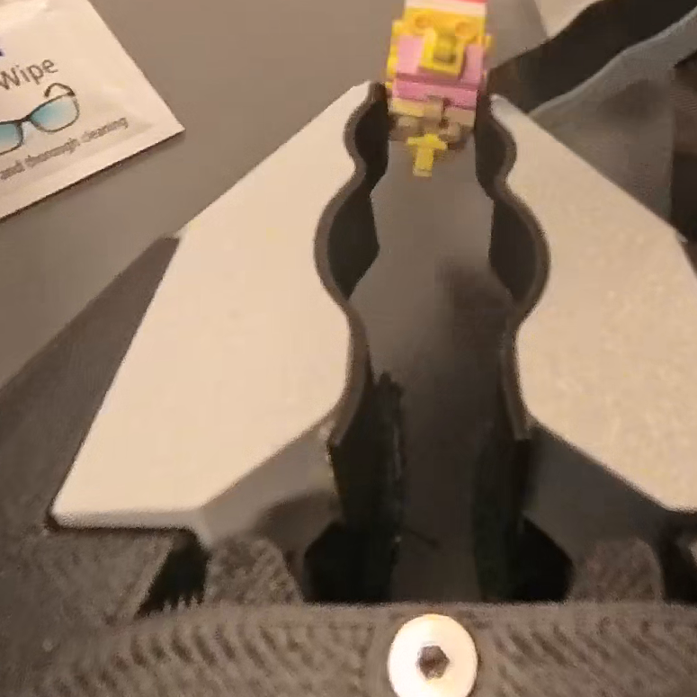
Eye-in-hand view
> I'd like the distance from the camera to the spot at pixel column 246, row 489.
7.2 centimetres
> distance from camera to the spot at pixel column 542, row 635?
5.7 centimetres
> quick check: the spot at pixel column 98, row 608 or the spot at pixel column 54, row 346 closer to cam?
the spot at pixel column 98, row 608
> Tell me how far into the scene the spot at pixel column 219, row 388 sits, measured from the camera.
8.0 centimetres
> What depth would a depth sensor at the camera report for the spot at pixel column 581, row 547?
7.7 centimetres
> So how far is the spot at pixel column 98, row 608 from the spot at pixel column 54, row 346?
3.1 centimetres
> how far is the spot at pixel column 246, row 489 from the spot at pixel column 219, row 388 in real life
1.3 centimetres
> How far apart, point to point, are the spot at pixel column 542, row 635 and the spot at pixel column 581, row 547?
2.2 centimetres
